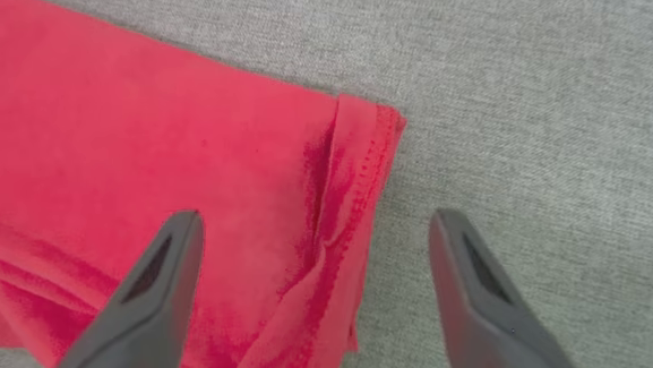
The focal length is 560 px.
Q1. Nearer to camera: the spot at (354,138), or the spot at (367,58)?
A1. The spot at (354,138)

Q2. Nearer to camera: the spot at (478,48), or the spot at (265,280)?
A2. The spot at (265,280)

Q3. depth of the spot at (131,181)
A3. 17.7cm

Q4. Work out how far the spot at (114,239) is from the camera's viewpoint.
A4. 17.7cm

